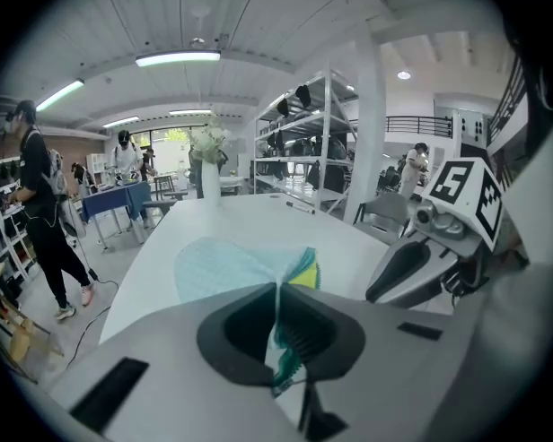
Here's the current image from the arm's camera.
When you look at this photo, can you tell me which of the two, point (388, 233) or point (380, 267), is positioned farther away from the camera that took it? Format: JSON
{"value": "point (388, 233)"}
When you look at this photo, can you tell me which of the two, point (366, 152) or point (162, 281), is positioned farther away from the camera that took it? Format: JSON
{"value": "point (366, 152)"}
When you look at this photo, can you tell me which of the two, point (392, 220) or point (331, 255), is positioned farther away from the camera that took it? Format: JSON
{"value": "point (392, 220)"}
